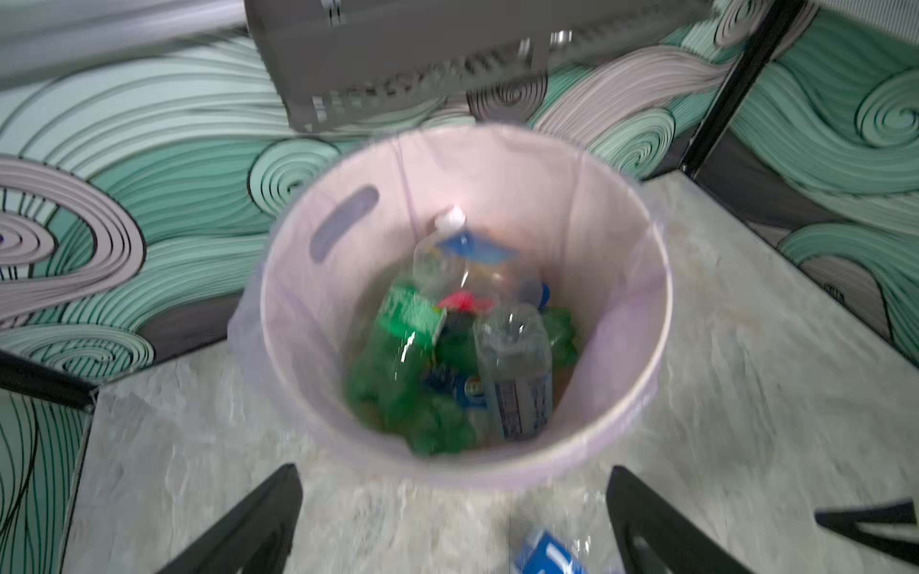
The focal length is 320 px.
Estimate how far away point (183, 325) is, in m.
0.513
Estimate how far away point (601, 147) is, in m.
0.591
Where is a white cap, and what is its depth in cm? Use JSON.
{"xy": [448, 222], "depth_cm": 34.5}
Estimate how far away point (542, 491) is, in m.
0.397
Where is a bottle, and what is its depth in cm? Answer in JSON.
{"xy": [512, 339], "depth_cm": 23.5}
